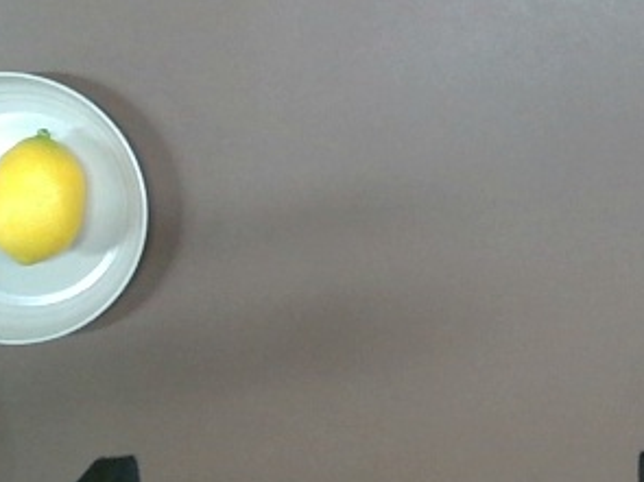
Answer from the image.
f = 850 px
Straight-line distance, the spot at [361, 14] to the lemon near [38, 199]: 10.0 in.
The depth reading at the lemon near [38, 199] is 23.6 in.
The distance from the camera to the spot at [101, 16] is 24.9 in.
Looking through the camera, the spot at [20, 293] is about 26.6 in away.
